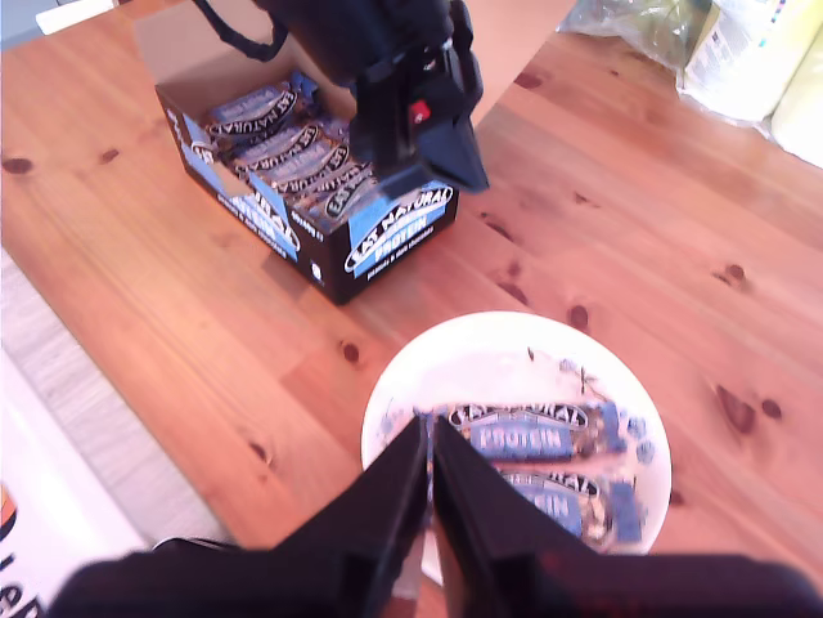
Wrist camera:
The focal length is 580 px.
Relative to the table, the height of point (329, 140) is 2 cm.
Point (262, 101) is 4 cm above the table.
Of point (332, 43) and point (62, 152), point (332, 43) is higher.
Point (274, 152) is 2 cm above the table.
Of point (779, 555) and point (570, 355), point (779, 555) is lower.
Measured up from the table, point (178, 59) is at 11 cm.
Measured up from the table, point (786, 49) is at 9 cm.
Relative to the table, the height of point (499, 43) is 13 cm.
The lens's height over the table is 38 cm.
